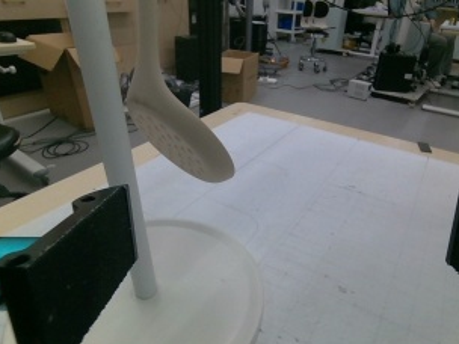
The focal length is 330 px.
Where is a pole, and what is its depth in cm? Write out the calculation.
Position in the image: (107, 136)
Edges: (101, 151), (130, 145)
Apparent size = √((130 - 101)² + (151 - 145)²) = 30 px
True size ≈ 1.8 cm
Depth = focal length · true size / apparent size = 330 · 1.8 / 30 = 19.8 cm
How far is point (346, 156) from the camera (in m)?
0.576
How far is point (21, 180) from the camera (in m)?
1.619
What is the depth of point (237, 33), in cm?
368.8
